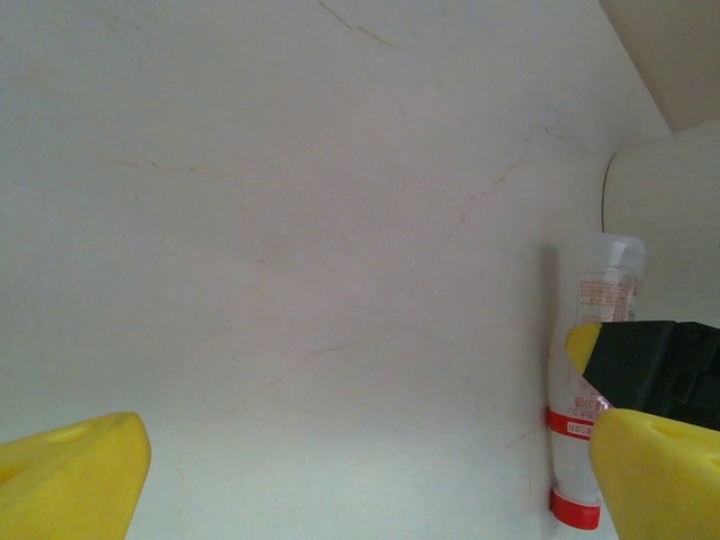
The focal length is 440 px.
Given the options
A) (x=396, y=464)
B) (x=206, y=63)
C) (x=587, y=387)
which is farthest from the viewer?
(x=587, y=387)

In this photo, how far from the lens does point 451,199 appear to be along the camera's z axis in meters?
0.27

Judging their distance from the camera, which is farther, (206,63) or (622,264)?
(622,264)

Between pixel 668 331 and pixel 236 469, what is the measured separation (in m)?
0.23

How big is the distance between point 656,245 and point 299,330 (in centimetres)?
37.0

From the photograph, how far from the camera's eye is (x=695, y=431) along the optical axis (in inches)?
3.05

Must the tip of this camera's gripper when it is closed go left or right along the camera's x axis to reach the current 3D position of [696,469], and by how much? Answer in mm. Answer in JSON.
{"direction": "right", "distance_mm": 48}

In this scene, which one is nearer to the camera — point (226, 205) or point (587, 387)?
point (226, 205)

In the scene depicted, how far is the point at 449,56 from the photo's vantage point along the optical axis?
0.913 feet

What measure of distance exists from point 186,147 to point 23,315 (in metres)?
0.07

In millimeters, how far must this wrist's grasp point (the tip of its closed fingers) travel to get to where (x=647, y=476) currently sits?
51

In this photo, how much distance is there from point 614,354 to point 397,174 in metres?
0.17

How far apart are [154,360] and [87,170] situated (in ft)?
0.21

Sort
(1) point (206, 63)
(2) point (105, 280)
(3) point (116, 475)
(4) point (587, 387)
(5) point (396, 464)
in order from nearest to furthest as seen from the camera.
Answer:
(3) point (116, 475) < (2) point (105, 280) < (1) point (206, 63) < (5) point (396, 464) < (4) point (587, 387)

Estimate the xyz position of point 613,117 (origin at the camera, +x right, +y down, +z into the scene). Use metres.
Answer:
(0.284, -0.170, 0.491)

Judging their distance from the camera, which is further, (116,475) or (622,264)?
(622,264)

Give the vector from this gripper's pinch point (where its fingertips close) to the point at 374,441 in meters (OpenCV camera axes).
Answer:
(0.005, 0.046, 0.114)

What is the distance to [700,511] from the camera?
64mm

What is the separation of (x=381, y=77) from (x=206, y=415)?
0.18 m

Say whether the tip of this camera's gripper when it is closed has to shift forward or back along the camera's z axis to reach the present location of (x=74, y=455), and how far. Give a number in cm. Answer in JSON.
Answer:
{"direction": "back", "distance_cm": 2.0}

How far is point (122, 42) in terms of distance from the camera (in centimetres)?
14.6

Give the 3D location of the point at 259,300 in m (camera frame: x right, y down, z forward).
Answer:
(-0.040, 0.012, 0.173)

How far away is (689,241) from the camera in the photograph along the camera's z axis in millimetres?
382

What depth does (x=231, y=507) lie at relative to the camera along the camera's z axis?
158mm

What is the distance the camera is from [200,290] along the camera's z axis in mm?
157

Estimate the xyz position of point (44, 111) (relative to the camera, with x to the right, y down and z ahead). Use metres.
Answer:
(-0.094, -0.047, 0.130)

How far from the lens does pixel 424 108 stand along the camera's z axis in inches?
10.08
